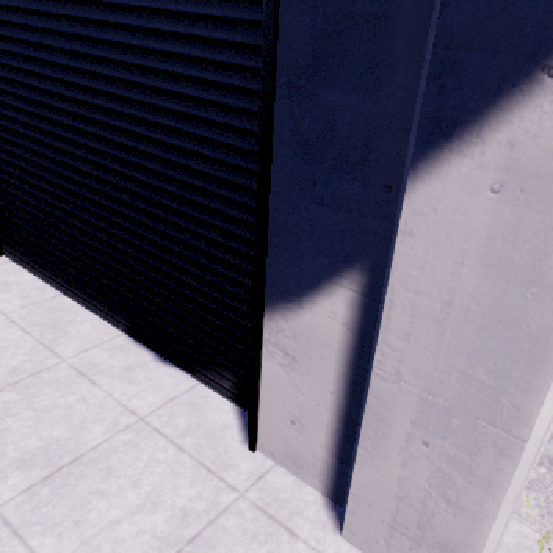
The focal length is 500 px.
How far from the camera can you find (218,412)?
15.5 feet

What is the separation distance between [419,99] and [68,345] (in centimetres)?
464

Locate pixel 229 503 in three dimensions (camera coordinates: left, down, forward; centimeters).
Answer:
(35, 176, 385)

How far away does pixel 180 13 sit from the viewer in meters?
3.67

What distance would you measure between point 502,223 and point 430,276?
452 mm

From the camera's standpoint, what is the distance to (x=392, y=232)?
2.76 meters

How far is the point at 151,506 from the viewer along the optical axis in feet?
12.5

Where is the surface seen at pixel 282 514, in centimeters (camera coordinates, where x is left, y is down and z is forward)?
(-6, 182, 377)

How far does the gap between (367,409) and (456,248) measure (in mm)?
1228

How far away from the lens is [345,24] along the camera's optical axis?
8.40ft

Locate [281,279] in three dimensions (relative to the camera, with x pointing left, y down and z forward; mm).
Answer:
(-47, 26, 3459)

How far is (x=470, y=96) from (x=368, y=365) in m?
1.60

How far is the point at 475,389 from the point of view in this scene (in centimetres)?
248

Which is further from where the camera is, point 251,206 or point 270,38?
point 251,206

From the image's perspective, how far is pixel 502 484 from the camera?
2.55 m

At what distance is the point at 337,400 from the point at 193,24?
2822mm

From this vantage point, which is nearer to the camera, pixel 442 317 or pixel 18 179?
pixel 442 317

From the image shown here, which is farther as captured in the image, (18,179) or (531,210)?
(18,179)

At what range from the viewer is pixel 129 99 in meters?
4.38

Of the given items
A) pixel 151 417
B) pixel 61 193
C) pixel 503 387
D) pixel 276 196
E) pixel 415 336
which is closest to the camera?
pixel 503 387

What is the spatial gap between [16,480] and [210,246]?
2.35 metres

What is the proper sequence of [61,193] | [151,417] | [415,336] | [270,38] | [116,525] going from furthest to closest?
[61,193] > [151,417] > [116,525] > [270,38] > [415,336]

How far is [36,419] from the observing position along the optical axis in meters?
4.58
